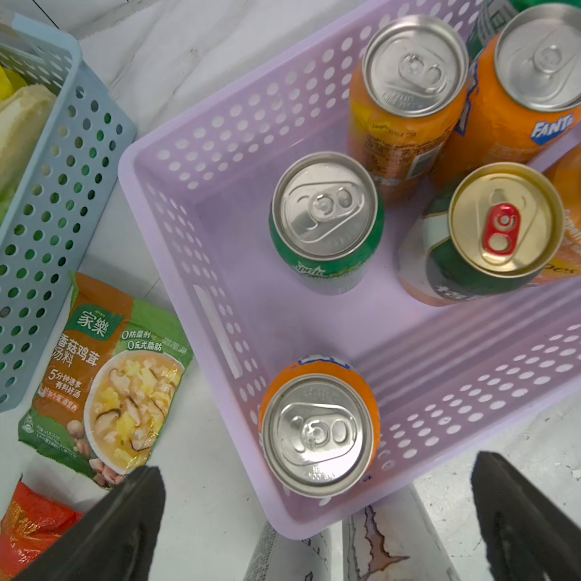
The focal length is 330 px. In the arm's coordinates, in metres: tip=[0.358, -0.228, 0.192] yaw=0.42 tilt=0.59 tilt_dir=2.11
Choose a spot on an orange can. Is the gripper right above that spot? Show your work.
Orange can: pixel (319, 432)
Where the gripper would land: (308, 419)
Offset right in the picture ≈ 0.005 m
Offset up in the picture ≈ -0.006 m
Picture right, in the arm's axes = (cos(yaw), sin(yaw)) = (cos(0.42), sin(0.42)) = (0.913, 0.408)
Picture up, in the arm's axes = (-sin(yaw), cos(yaw)) = (-0.408, 0.913)
Move = offset right × picture right + offset up × picture up = 0.005 × (0.913, 0.408) + (-0.006) × (-0.408, 0.913) = (0.007, -0.003) m
Target = tip + move = (0.358, -0.228) + (0.007, -0.003) = (0.365, -0.231) m
Length of the move = √(0.007² + (-0.003)²) = 0.008 m
Lined up (within 0.02 m)? 0.008 < 0.02, so yes
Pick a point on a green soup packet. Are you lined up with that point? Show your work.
Green soup packet: pixel (109, 376)
Where the gripper would land: (308, 419)
Offset right in the picture ≈ -0.177 m
Offset up in the picture ≈ 0.004 m
Picture right, in the arm's axes = (cos(yaw), sin(yaw)) = (cos(0.42), sin(0.42)) = (0.913, 0.408)
Picture up, in the arm's axes = (-sin(yaw), cos(yaw)) = (-0.408, 0.913)
Move = offset right × picture right + offset up × picture up = -0.177 × (0.913, 0.408) + 0.004 × (-0.408, 0.913) = (-0.163, -0.069) m
Target = tip + move = (0.358, -0.228) + (-0.163, -0.069) = (0.195, -0.297) m
Length of the move = √((-0.163)² + (-0.069)²) = 0.177 m
Lined up (within 0.02 m)? 0.177 ≥ 0.02, so no
